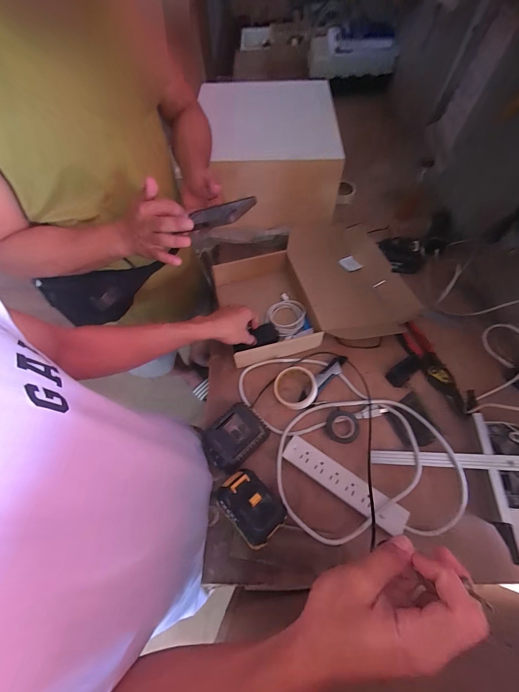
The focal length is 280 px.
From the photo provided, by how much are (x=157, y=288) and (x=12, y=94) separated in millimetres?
405

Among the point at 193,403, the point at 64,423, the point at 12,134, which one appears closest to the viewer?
the point at 64,423

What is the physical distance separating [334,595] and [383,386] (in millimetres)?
472

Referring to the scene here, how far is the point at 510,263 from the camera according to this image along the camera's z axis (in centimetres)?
61.2

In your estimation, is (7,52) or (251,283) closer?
(7,52)

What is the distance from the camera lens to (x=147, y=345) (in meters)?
0.470

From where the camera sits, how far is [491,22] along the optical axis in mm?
592

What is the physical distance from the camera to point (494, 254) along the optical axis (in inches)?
24.79

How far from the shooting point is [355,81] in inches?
50.79

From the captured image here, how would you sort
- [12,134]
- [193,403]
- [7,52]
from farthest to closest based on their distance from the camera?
[193,403] > [12,134] > [7,52]

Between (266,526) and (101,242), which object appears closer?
(266,526)

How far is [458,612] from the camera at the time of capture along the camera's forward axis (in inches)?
7.29

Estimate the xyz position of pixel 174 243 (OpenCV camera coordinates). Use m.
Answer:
(-0.138, -0.168, 0.457)

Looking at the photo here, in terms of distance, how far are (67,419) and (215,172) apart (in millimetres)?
705

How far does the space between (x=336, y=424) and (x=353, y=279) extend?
1.387 feet

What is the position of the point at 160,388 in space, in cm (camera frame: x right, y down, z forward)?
(-50.8, 21.7, 144.6)

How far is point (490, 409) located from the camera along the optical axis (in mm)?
610

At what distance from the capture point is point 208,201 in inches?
22.85

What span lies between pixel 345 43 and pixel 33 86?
1.368 m

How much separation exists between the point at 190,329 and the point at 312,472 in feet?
1.151

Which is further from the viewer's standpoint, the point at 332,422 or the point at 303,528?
the point at 332,422

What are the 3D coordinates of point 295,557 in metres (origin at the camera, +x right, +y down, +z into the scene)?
(0.060, 0.347, 0.460)

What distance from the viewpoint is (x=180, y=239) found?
17.84 inches
